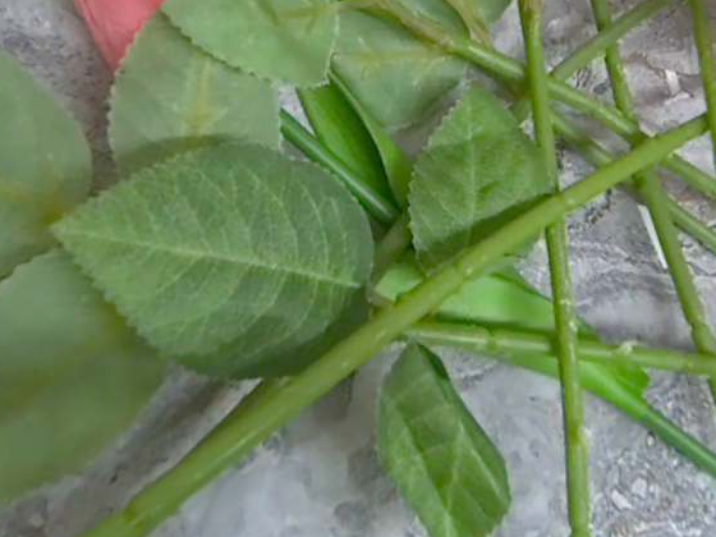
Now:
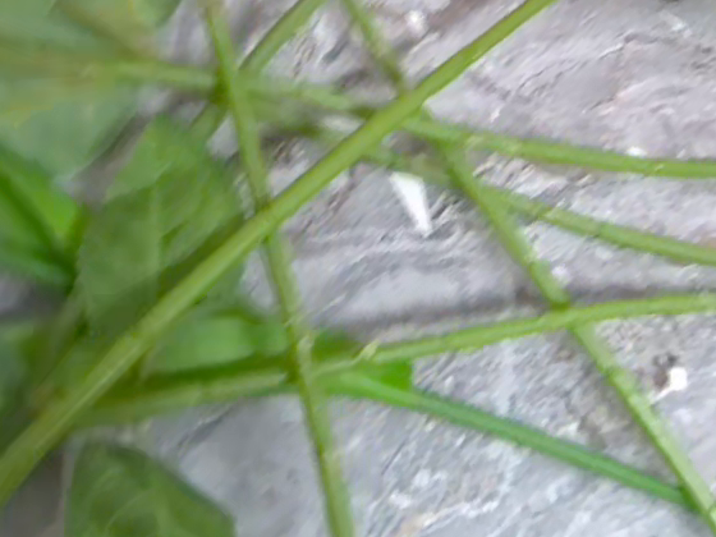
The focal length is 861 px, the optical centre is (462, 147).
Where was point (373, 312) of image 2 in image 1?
[615, 321]
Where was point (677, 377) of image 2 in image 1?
out of view
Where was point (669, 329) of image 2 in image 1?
out of view
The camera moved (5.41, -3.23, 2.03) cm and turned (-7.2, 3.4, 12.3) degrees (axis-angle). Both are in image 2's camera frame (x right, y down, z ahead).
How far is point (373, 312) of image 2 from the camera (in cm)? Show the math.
Same point in image 1: (615, 321)
Lens distortion: small, but non-square pixels can throw off triangulation
Depth by eye ≈ 21.5 cm
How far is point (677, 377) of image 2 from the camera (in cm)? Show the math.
Same point in image 1: out of view, so can't triangulate
Depth by eye ≈ 24.9 cm
